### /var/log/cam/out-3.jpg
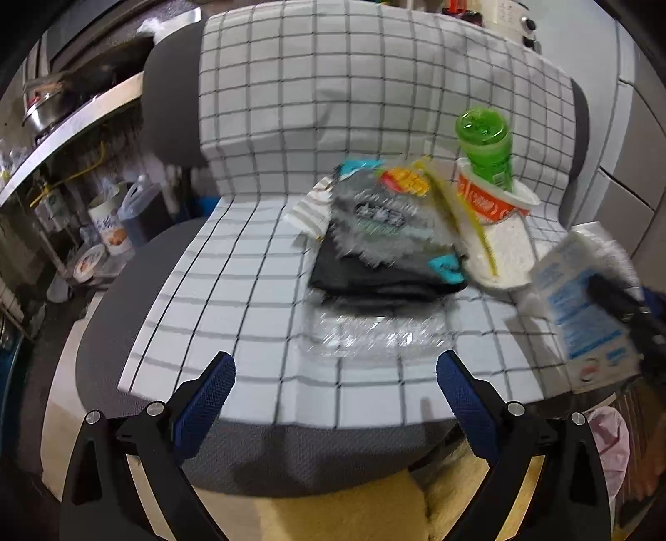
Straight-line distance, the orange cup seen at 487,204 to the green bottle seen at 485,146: 10.1 cm.
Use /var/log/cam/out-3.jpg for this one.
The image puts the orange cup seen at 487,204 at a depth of 29.0 cm.
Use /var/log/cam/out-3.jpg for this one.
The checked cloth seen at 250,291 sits 25.5 cm from the camera.
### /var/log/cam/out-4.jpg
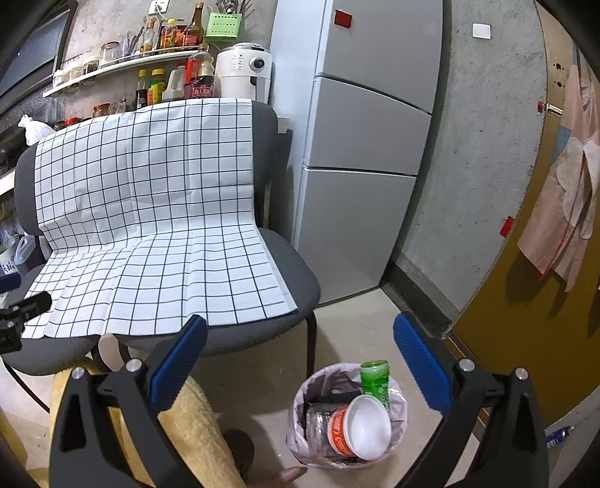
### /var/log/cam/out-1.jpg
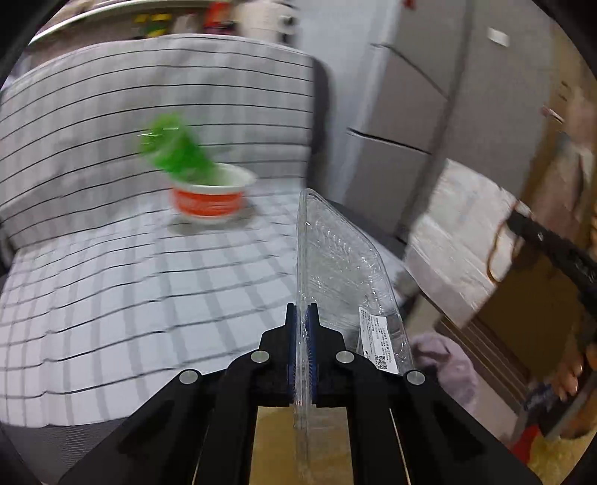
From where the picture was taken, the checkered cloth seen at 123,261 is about 23.5 cm away.
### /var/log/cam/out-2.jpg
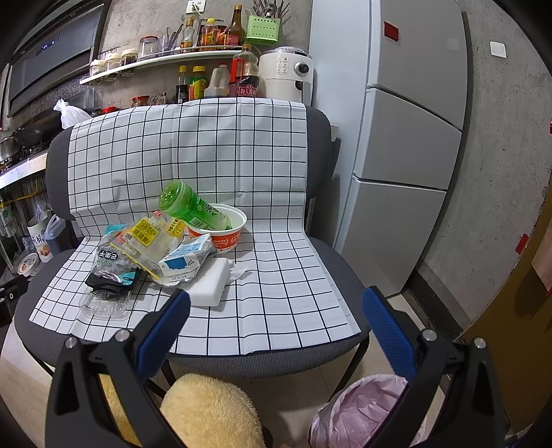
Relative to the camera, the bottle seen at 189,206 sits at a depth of 37.5 cm.
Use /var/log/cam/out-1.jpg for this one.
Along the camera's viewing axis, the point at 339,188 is 64.1 cm out.
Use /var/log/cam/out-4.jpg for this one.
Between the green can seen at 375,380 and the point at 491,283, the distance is 60.4 cm.
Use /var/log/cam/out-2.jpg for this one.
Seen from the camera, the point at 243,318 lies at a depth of 32.3 cm.
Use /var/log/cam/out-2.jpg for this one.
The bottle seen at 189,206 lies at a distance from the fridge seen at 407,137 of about 60.8 cm.
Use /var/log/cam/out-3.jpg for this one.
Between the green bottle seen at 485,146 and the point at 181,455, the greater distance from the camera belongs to the green bottle seen at 485,146.
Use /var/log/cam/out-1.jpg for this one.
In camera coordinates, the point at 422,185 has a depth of 95.8 cm.
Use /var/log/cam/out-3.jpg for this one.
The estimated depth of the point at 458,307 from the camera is 21.9 cm.
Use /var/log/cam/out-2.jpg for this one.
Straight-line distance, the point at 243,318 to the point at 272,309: 5.2 cm.
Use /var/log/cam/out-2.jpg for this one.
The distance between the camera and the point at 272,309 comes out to 34.3 cm.
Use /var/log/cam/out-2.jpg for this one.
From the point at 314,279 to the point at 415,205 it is 52.8 cm.
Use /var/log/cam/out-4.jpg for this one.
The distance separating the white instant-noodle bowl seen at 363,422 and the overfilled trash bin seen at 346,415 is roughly 9.6 cm.
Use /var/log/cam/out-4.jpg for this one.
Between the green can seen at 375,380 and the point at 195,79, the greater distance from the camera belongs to the point at 195,79.
